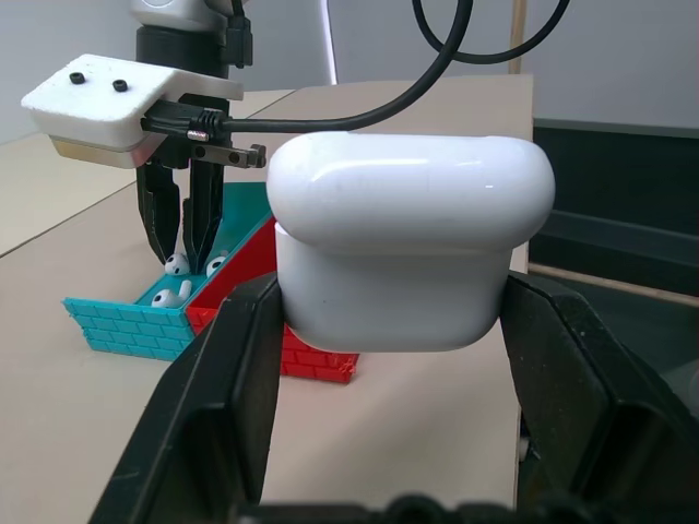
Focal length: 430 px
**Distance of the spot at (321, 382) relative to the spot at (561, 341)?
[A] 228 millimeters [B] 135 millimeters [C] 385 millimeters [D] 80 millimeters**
[B]

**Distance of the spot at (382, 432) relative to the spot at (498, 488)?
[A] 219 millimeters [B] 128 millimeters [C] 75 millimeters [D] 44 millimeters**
[D]

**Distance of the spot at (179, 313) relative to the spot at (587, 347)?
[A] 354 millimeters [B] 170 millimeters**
[B]

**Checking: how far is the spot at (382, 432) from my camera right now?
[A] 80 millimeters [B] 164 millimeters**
[B]

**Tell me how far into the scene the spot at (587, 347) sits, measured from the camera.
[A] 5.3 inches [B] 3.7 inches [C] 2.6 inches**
[C]

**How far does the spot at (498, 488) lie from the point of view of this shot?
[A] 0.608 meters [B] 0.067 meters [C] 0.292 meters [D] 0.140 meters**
[D]

